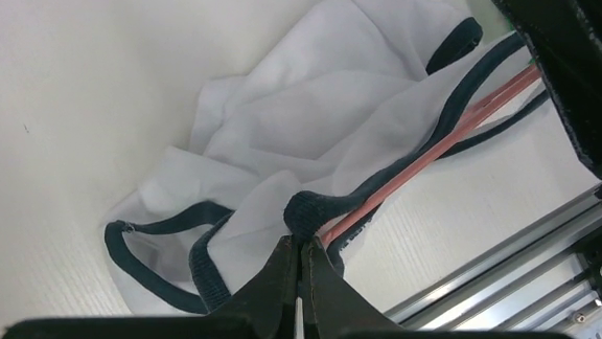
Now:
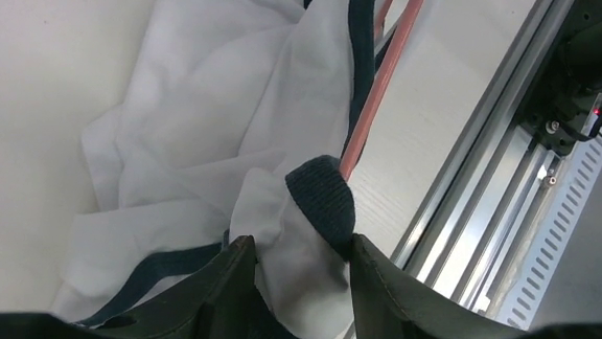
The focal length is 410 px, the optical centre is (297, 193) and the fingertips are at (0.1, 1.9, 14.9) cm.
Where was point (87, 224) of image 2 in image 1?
[173, 155]
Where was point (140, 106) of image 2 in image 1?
[257, 86]
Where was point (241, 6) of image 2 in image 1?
[374, 44]
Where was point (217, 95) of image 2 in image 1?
[320, 108]
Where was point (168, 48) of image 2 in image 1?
[302, 50]
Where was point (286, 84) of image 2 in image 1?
[379, 127]
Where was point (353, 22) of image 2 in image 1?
[448, 105]
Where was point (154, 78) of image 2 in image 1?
[279, 69]
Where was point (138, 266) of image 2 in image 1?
[193, 205]
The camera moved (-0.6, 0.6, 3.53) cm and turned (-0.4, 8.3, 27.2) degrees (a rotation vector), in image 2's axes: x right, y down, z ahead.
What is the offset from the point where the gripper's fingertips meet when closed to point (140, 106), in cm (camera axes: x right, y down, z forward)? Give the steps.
Match in image 1: (257, 86)
Lens distortion: small
With the camera's turn undone = (257, 86) rotated by (0.4, -8.3, -27.2) degrees = (150, 125)
Shift in y = 125 - 106 = 19 px
Pixels from centre = 125 - 193 = -68 px
Depth = (focal length * move down - pixels from centre * move ahead) / shift = (410 * 0.6 - (-68) * 3.53) / 19 = (246 - (-240.04)) / 19 = 486.04 / 19 = 25.6 cm
Right of the camera = (x - centre x) * depth / focal length = (140 - 297) * 25.6 / 410 = -9.8 cm
Down from the camera = (y - centre y) * depth / focal length = (106 - 193) * 25.6 / 410 = -5.4 cm
From the fingertips = (right, down, depth) - fingertips = (-9.8, -5.4, 25.6) - (0.1, 1.9, 14.9) = (-9.9, -7.3, 10.7) cm
Between the fingers? no
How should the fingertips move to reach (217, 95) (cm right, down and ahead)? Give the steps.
Match in image 1: (320, 108)
Lens distortion: small
With the camera's turn undone = (320, 108) rotated by (0.4, -8.3, -27.2) degrees = (220, 117)
Shift in y = 117 - 95 = 22 px
Pixels from centre = 117 - 193 = -76 px
Depth = (focal length * move down - pixels from centre * move ahead) / shift = (410 * 0.6 - (-76) * 3.53) / 22 = (246 - (-268.28)) / 22 = 514.28 / 22 = 23.4 cm
Right of the camera = (x - centre x) * depth / focal length = (217 - 297) * 23.4 / 410 = -4.6 cm
Down from the camera = (y - centre y) * depth / focal length = (95 - 193) * 23.4 / 410 = -5.6 cm
From the fingertips = (right, down, depth) - fingertips = (-4.6, -5.6, 23.4) - (0.1, 1.9, 14.9) = (-4.7, -7.5, 8.5) cm
Between the fingers? no
